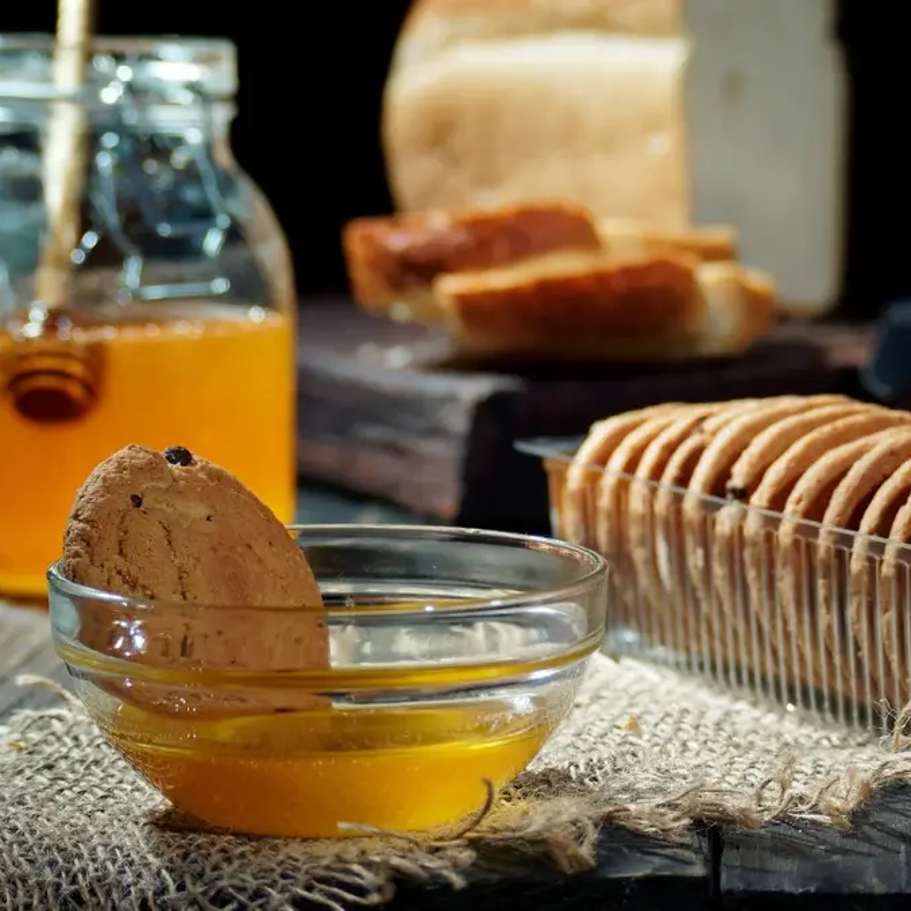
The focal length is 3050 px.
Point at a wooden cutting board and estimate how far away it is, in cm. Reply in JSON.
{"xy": [483, 412], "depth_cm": 84.1}
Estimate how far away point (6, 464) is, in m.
0.77
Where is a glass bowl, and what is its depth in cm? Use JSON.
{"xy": [344, 682], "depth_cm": 56.5}
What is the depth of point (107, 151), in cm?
79.1
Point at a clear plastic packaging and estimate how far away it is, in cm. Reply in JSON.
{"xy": [868, 614], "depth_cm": 63.9}
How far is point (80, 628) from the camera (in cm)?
57.7
